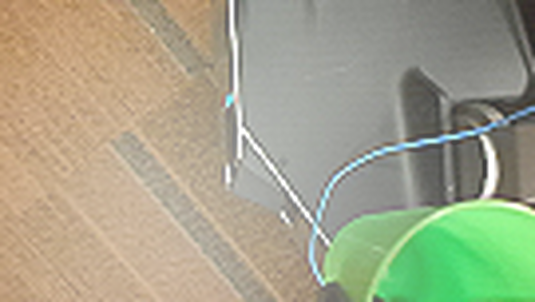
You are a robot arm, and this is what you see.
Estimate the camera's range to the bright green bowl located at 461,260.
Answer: 162 millimetres
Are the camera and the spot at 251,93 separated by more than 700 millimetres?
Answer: no
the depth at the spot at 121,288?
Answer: 675 millimetres
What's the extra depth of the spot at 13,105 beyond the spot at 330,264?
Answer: 482 millimetres
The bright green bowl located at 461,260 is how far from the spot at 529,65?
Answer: 425 millimetres
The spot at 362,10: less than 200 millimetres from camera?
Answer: no
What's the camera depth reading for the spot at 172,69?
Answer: 679 millimetres
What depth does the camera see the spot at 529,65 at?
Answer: 461 millimetres
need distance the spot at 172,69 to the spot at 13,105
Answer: 282 millimetres
